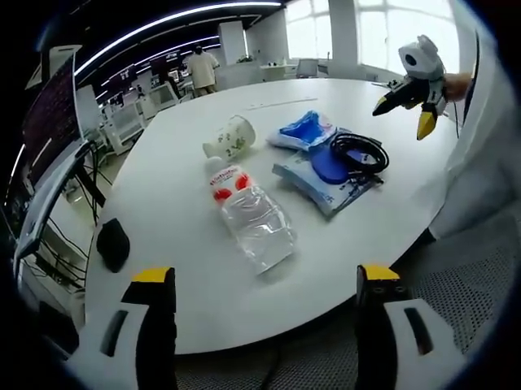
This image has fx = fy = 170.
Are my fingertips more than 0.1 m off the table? No
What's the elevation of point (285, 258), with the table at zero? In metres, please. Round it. 0.00
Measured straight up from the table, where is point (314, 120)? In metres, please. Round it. 0.04
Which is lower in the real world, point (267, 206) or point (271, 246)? point (271, 246)
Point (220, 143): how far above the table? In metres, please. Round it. 0.05
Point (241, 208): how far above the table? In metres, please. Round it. 0.05
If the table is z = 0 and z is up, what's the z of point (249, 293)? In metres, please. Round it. 0.00
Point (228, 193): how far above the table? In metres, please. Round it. 0.05
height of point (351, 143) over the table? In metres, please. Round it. 0.02
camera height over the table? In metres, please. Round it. 0.17
